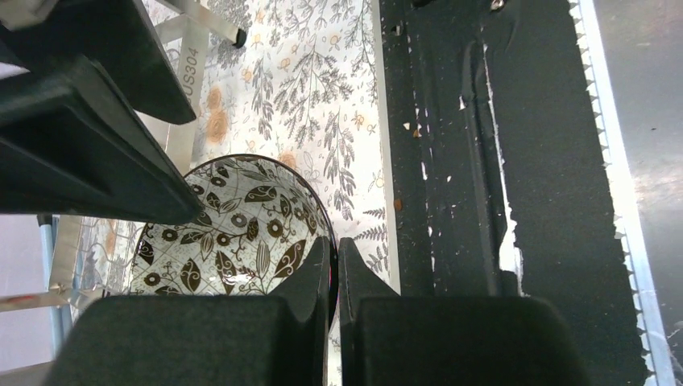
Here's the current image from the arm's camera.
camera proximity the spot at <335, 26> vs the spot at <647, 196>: The spot at <647, 196>
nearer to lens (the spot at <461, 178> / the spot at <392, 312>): The spot at <392, 312>
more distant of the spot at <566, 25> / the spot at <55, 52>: The spot at <566, 25>
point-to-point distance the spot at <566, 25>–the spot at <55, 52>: 30cm
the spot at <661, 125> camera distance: 20cm
